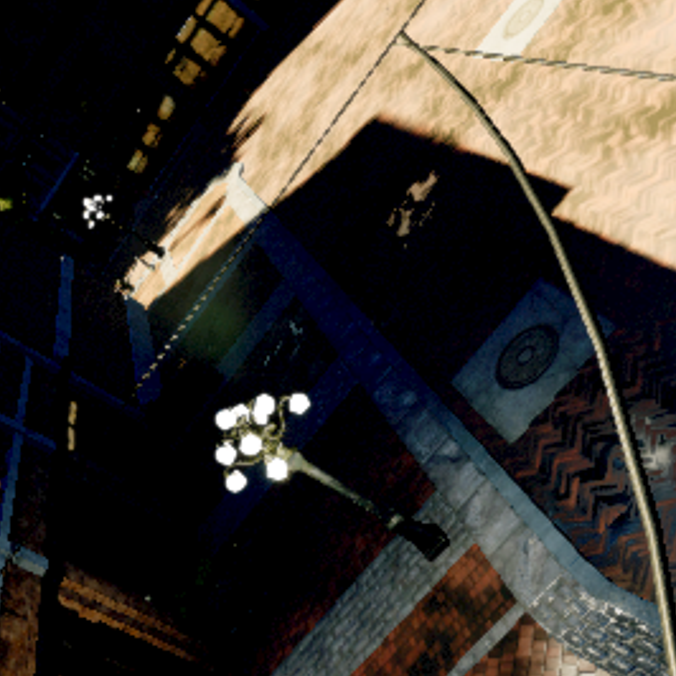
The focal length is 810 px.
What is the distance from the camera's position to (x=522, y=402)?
11.6m

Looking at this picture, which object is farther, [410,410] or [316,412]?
[316,412]

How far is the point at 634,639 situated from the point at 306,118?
71.1 feet

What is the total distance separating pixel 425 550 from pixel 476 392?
2.70m

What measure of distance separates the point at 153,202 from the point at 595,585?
3390 centimetres

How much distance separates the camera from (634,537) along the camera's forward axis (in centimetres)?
906

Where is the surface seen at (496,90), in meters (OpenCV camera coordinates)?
(3.10, -4.97, 17.47)

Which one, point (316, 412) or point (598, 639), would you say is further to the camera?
point (316, 412)

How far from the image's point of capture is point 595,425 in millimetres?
10369

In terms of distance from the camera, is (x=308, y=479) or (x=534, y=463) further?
(x=308, y=479)

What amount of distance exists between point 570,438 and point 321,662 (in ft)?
15.4

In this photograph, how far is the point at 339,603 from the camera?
11.9 m

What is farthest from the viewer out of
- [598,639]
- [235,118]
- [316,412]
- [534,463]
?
[235,118]

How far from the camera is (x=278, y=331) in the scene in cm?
1911

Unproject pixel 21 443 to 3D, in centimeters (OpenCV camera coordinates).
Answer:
(-619, 207, 1507)

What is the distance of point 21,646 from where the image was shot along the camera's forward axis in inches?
416

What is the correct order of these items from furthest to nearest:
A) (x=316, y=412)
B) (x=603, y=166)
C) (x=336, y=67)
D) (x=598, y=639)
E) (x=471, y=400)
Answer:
(x=336, y=67), (x=316, y=412), (x=603, y=166), (x=471, y=400), (x=598, y=639)

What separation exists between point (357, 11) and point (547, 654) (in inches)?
981

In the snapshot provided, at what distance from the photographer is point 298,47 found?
3301 centimetres

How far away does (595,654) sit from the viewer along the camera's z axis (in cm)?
847

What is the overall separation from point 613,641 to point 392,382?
6.42 meters

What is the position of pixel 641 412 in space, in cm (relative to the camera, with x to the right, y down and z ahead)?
(348, 92, 996)

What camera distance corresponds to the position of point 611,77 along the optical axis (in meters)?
14.5
